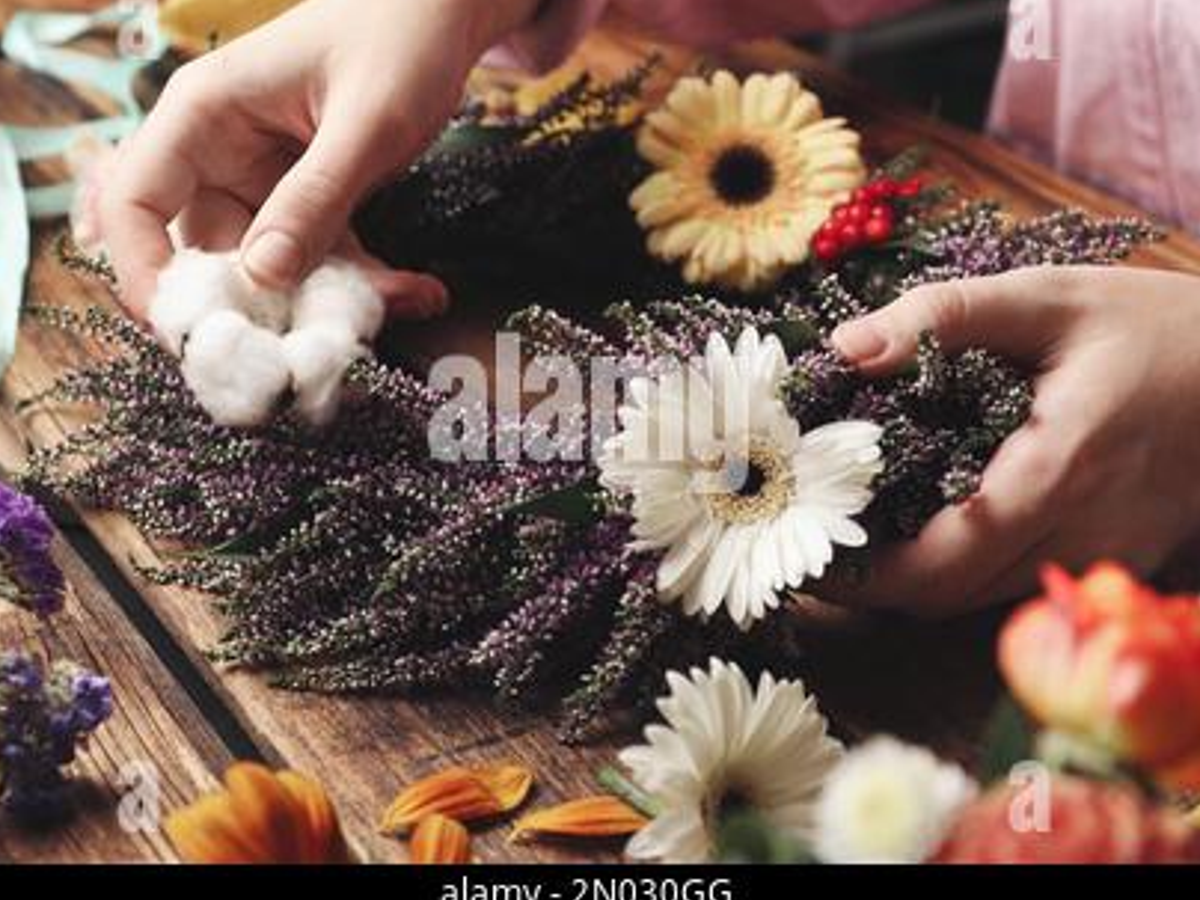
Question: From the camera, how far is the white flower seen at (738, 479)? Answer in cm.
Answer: ~77.0 cm

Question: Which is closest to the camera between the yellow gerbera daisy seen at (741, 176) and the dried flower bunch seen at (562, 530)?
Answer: the dried flower bunch

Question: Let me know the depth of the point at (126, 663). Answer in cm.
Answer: ~80.1 cm

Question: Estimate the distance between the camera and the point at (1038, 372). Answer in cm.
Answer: ~80.0 cm

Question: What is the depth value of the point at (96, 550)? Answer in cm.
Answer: ~85.8 cm

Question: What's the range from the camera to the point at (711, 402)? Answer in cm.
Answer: ~76.5 cm

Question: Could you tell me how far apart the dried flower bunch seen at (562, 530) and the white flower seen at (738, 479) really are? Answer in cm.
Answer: ~5.5 cm

